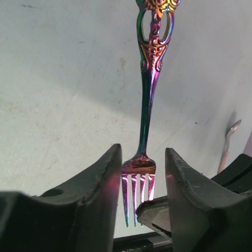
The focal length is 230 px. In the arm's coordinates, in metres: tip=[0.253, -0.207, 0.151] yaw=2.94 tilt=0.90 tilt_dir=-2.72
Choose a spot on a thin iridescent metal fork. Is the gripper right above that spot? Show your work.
Thin iridescent metal fork: at (147, 105)
Where the gripper would land: (48, 107)
Error right in the picture ~ 0.008 m
Error up in the picture ~ 0.030 m
Picture right, in the arm's axes = (cos(yaw), sin(yaw)) = (cos(2.94), sin(2.94)) = (-0.980, 0.200)
Picture up, in the arm's axes = (-sin(yaw), cos(yaw)) = (-0.200, -0.980)
Move = error right * picture right + error up * picture up = 0.008 * (-0.980, 0.200) + 0.030 * (-0.200, -0.980) = (-0.014, -0.028) m
Target = tip + move = (0.253, -0.207) + (-0.014, -0.028) = (0.239, -0.235) m
Distance to move = sqrt((-0.014)**2 + (-0.028)**2) = 0.031 m
Lined up (within 0.02 m)? 0.031 >= 0.02, so no
